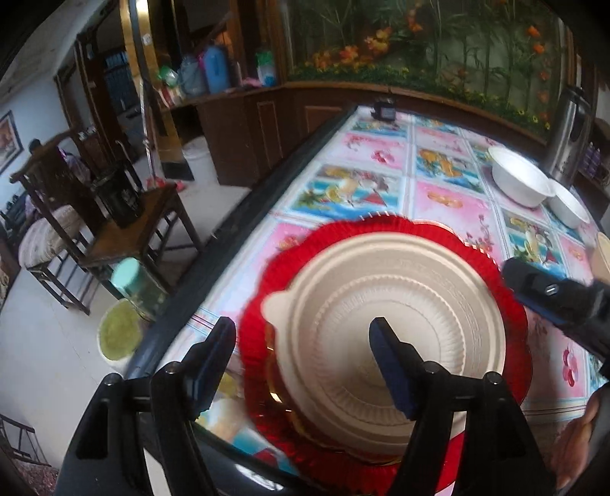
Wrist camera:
**Not the pixel distance, the real one: how far is point column 169, row 379 from point column 198, row 173 (centimeters)?**
~196.3 cm

**Not the pixel distance, the real one: how far is point column 462, row 99 from point column 135, row 248 (centimeters)?**
~166.5 cm

**Not the pixel distance, the real one: how far is point column 384, row 113 from point column 107, row 337 (centimeters)?**
~106.3 cm

**Give me the depth of point column 462, row 99. Use centimeters.**
~82.3 cm

**How far off is point column 135, row 248 from whoever took this picture (centimeters)?**
~65.6 cm

**Of point column 169, row 379 and point column 107, row 337, which is a longer way from the camera?**
point column 107, row 337

**Can you tell me which is farther away, point column 384, row 113 or point column 198, row 173?**
point column 198, row 173

**If I'm looking through this camera, how far away is point column 144, row 135 (centimeters)?**
~139.4 cm

